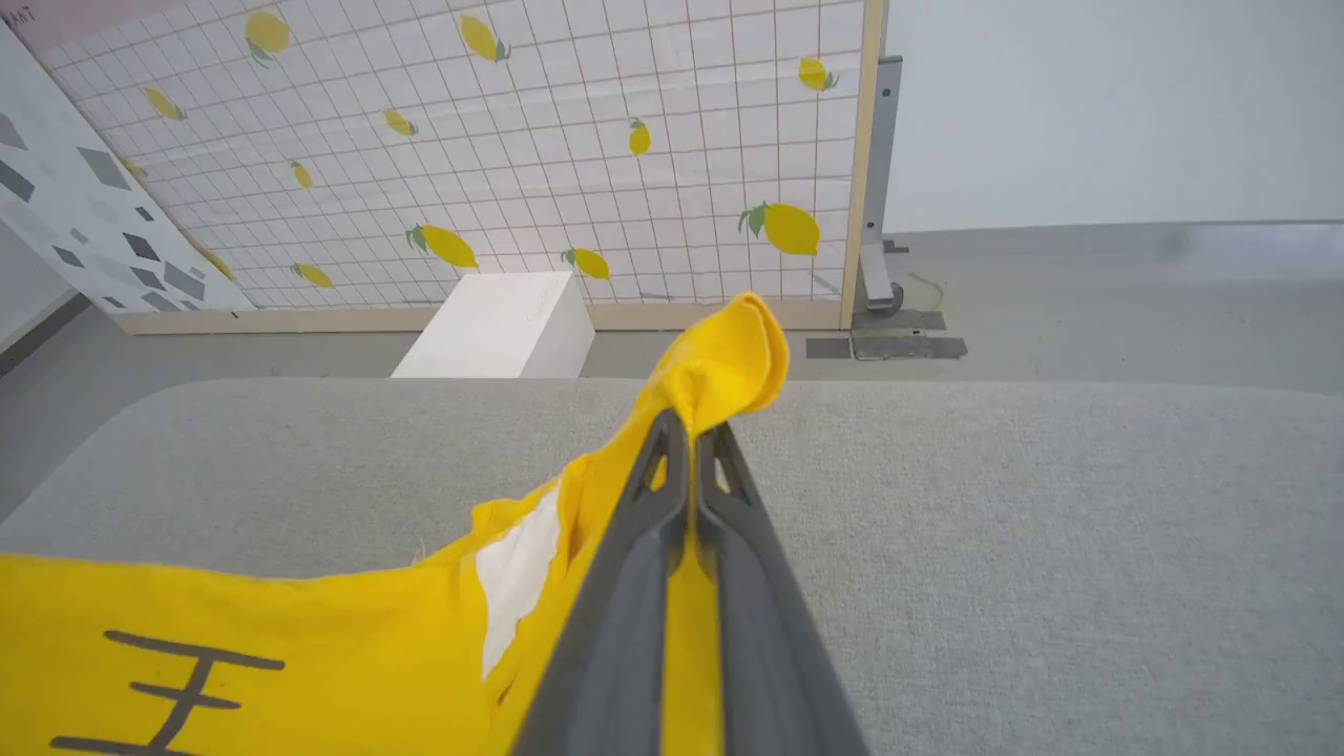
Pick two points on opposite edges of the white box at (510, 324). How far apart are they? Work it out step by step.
True size ≈ 27.1 cm
Opposite edges: (427, 324), (591, 324)
Size in pixels = 591 − 427 = 164 px
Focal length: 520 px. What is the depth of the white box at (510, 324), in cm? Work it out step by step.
Depth = focal length × true size ÷ size in pixels = 520 × 27.1 ÷ 164 = 85.9 cm
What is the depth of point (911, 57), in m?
0.721
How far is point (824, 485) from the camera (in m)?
0.285
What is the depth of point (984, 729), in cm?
19.4
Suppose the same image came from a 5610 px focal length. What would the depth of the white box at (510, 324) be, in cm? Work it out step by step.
Depth = focal length × true size ÷ size in pixels = 5610 × 27.1 ÷ 164 = 927.0 cm
